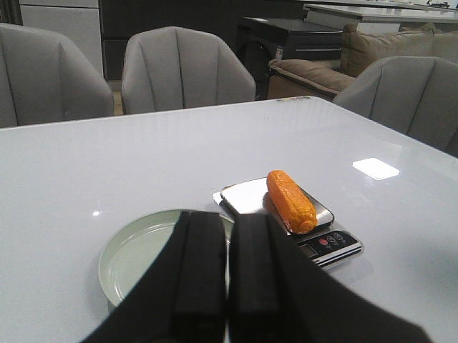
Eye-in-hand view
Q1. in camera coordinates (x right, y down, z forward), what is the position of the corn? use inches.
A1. [3.5, 2.8, 18.8]

